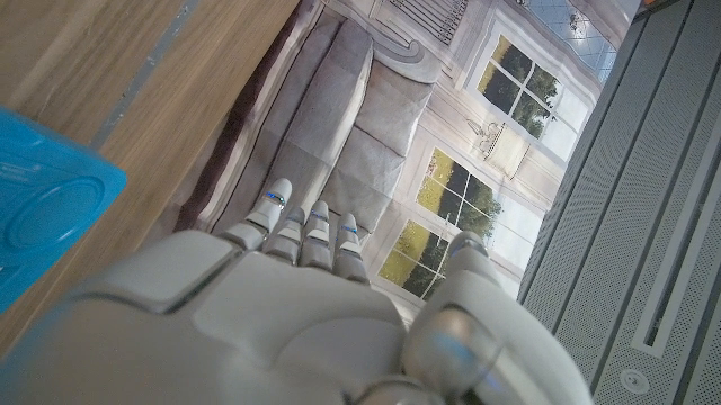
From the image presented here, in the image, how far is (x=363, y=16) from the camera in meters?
0.575

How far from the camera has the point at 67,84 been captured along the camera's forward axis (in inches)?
7.71

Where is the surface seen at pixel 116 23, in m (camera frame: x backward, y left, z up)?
(-0.204, 0.196, 0.140)

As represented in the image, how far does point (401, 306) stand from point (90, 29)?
657mm

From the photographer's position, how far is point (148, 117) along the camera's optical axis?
0.990 ft

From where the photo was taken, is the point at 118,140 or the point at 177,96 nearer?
the point at 118,140

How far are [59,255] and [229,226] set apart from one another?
1.042 feet

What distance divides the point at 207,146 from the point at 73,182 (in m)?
0.348

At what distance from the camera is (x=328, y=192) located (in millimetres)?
566

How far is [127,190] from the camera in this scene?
1.140ft

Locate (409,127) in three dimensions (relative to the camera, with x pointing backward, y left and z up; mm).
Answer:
(-608, -131, 183)

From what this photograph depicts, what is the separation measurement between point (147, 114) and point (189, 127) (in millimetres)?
113

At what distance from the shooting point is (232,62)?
0.420m

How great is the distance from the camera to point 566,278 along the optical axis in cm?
118.9

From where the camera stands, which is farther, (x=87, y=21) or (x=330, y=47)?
(x=330, y=47)

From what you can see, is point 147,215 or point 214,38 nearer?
point 214,38

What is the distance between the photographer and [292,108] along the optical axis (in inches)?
21.01
